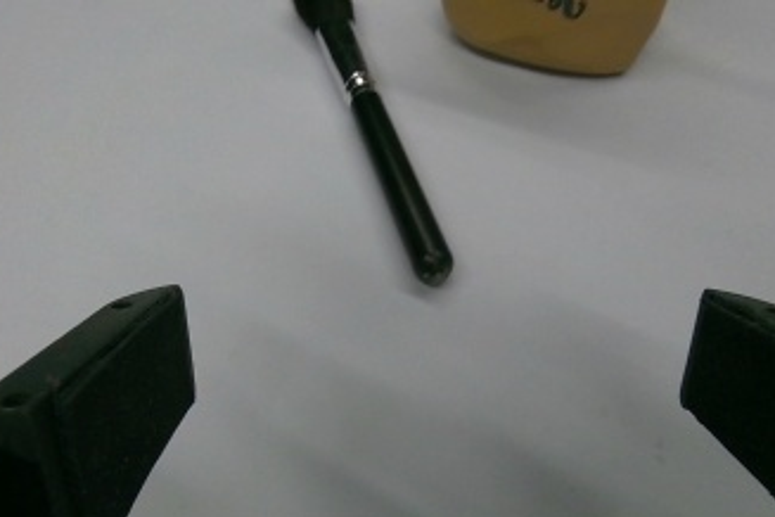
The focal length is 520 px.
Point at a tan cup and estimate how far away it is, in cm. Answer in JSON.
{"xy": [569, 36], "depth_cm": 17.7}
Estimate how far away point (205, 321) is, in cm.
14.4
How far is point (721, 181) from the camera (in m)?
0.165
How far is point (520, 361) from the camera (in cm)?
13.5
